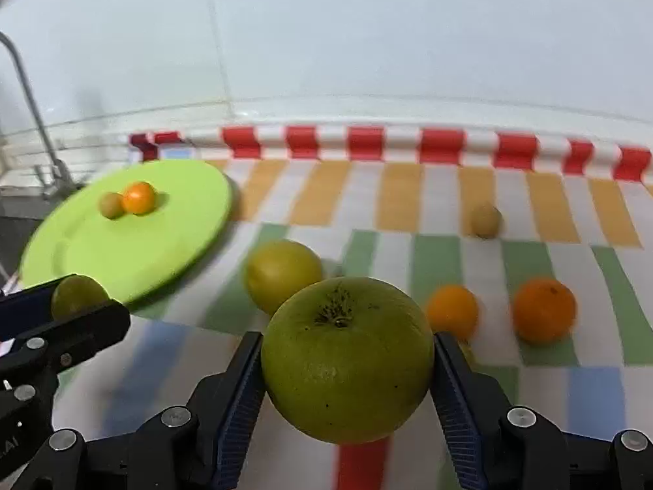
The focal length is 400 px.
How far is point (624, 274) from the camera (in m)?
0.261
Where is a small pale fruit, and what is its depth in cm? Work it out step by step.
Position in the image: (282, 267)
Edge pixels: (248, 292), (309, 249)
Size in the image = √((309 - 248)² + (292 - 249)²) = 75 px
Physical size ≈ 4.7 cm
Distance from the camera = focal length · physical size / size in the image = 400 · 4.7 / 75 = 25.1 cm
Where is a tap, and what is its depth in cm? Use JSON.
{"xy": [60, 184], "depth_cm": 40.9}
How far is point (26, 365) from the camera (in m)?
0.089
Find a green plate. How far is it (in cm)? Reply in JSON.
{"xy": [133, 255], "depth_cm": 31.5}
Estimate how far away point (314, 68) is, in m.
0.383
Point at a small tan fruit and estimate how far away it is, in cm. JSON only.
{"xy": [485, 220], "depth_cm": 29.9}
